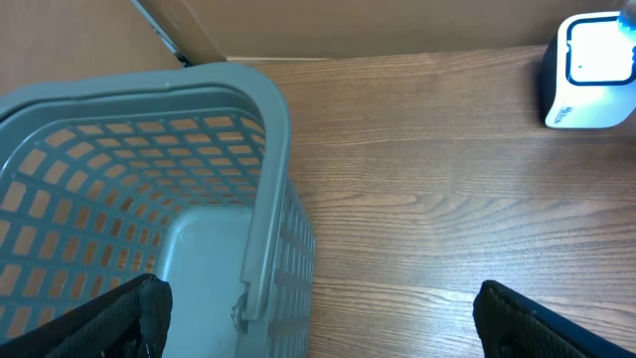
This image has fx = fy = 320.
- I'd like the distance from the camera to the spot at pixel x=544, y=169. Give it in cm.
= 42.8
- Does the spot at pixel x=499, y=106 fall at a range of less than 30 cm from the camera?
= no
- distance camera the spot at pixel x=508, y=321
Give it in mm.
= 80
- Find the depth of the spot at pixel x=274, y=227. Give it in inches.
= 7.3
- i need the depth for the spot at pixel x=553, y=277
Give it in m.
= 0.380
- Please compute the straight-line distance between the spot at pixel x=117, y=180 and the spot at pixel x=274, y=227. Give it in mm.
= 302
